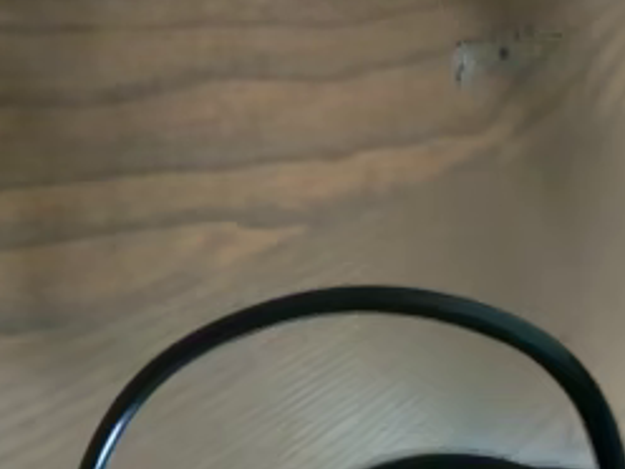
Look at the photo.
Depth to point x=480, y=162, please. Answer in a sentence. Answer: From the viewpoint of this photo, point x=480, y=162 is 14.4in away.
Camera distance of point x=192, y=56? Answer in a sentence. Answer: The z-distance from the camera to point x=192, y=56 is 8.9in.
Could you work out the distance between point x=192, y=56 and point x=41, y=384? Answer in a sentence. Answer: A string stretched from point x=192, y=56 to point x=41, y=384 would measure 3.8in.
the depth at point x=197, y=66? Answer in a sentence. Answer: Point x=197, y=66 is at a depth of 9.0in.
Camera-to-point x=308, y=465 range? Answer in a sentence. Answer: In this image, the depth of point x=308, y=465 is roughly 11.4in.
